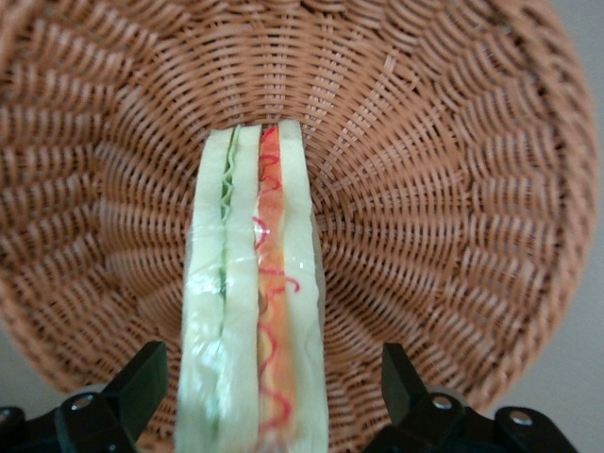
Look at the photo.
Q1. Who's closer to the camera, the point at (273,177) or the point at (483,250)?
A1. point at (273,177)

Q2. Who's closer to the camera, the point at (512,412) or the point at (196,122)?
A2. point at (512,412)

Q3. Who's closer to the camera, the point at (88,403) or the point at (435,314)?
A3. point at (88,403)

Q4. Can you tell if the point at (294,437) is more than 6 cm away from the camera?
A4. Yep.

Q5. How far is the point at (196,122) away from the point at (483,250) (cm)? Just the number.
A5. 17.4

